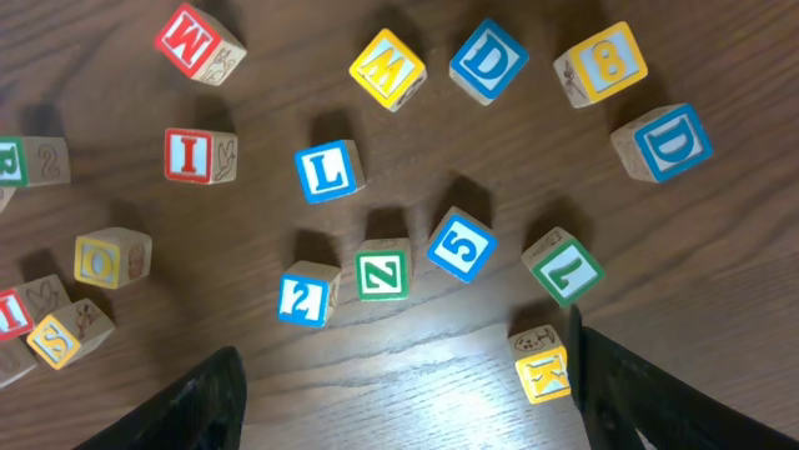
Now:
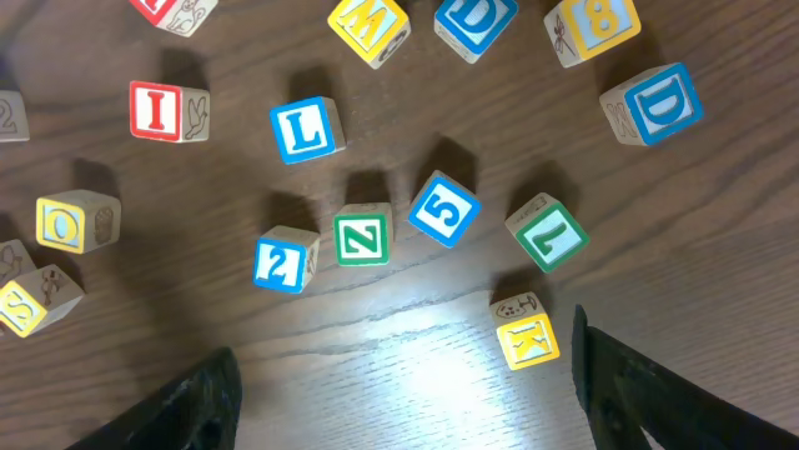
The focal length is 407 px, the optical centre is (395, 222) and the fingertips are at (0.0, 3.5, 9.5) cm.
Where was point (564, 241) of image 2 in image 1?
[580, 276]
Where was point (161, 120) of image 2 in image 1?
[193, 164]
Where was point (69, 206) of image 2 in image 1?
[105, 244]
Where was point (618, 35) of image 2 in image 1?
[626, 79]
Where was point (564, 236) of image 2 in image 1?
[580, 271]
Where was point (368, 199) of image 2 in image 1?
[388, 235]
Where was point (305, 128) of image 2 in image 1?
[328, 169]
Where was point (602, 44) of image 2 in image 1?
[611, 87]
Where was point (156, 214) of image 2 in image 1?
[185, 250]
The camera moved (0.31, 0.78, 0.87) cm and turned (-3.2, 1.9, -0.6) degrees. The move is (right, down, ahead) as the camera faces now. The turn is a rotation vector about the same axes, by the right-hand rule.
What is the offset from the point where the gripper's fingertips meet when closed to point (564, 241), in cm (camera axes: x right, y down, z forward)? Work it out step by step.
Match in image 1: (580, 276)
Lens distortion: small
Corrected for the turn = (580, 276) rotated by (3.2, -1.9, 0.6) degrees = (562, 254)
Disparity in y = 254 - 241 = 13 px
Pixels from centre = 254 - 222 = 32 px
Depth = (focal length * move down - pixels from centre * move ahead) / disparity = (407 * 0.78 - 32 * 0.87) / 13 = (317.46 - 27.84) / 13 = 289.62 / 13 = 22.3 cm
Right of the camera = (x - centre x) * depth / focal length = (564 - 395) * 22.3 / 407 = 9.3 cm
Down from the camera = (y - centre y) * depth / focal length = (241 - 222) * 22.3 / 407 = 1.0 cm
From the fingertips = (right, down, depth) - fingertips = (9.3, 1.0, 22.3) - (0.0, 3.5, 9.5) = (9.3, -2.5, 12.8) cm
Would closing now pinch that exact spot? no
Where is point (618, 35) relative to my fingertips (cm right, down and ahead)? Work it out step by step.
Match in image 1: (626, 79)
Lens distortion: small
Corrected for the turn = (626, 79) rotated by (3.2, -1.9, 0.6) degrees = (615, 58)
Disparity in y = 58 - 35 = 23 px
Pixels from centre = 58 - 222 = -164 px
Depth = (focal length * move down - pixels from centre * move ahead) / disparity = (407 * 0.78 - (-164) * 0.87) / 23 = (317.46 - (-142.68)) / 23 = 460.14 / 23 = 20.0 cm
Right of the camera ~ 11.1 cm
Down from the camera ~ -9.3 cm
From the fingertips = (right, down, depth) - fingertips = (11.1, -9.3, 20.0) - (0.0, 3.5, 9.5) = (11.1, -12.8, 10.5) cm
Would closing now pinch that exact spot? no
